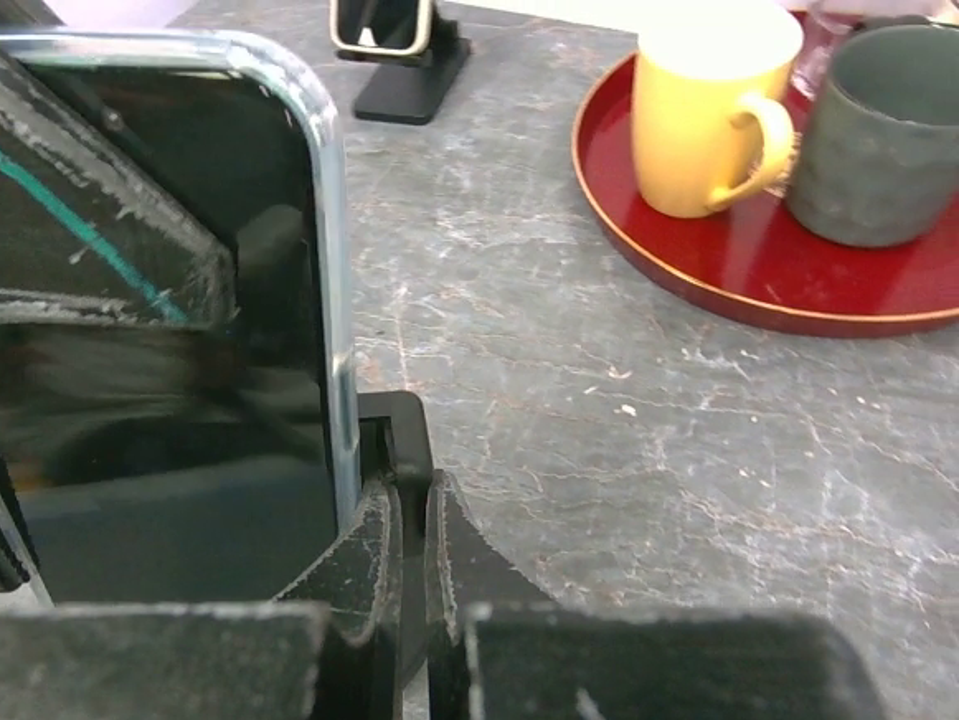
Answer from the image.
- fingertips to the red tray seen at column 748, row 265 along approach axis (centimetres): 23
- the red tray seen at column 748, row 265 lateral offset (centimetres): 20 right
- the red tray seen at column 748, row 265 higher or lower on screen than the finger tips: higher
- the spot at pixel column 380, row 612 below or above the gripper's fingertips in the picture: below
